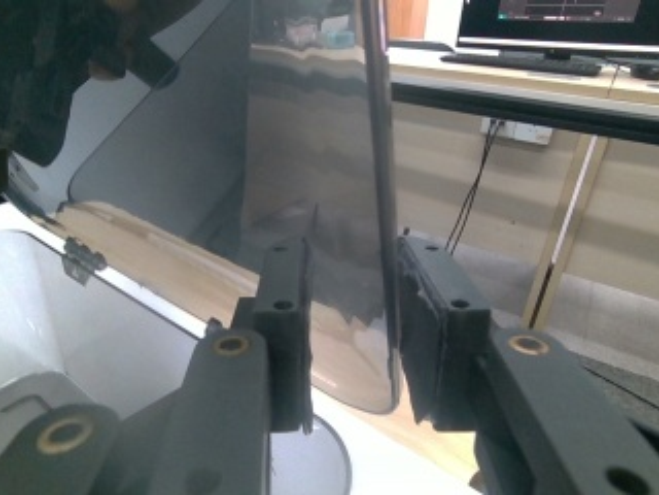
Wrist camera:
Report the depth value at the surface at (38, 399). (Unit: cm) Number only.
25.3
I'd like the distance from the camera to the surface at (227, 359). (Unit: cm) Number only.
6.5
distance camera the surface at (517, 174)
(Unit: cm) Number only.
121.8
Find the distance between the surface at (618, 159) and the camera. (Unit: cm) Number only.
110.5
